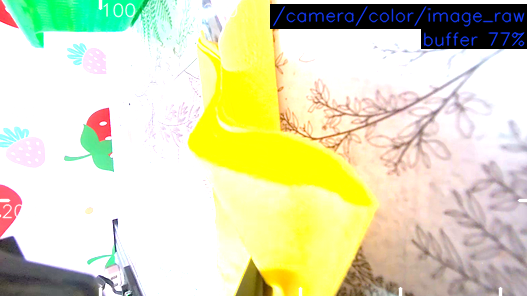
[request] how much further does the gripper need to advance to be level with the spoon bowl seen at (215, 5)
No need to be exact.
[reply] 4 centimeters
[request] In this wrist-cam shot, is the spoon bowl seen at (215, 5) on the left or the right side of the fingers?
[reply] left
